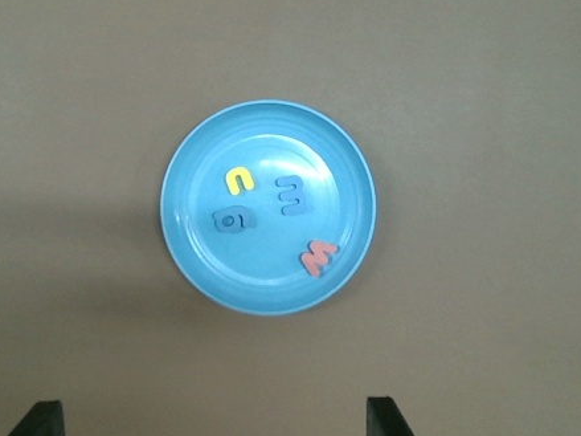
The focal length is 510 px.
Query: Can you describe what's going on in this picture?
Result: A plate sits on a plain brownish-grey surface, seen from above, with four small letter- or number-shaped pieces scattered on it. Two dark gripper tips poke in at the bottom edge of the view.
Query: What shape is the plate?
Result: The plate is round.
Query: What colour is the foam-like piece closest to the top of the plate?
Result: Bright yellow
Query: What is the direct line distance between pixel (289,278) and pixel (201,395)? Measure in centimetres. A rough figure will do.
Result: 15
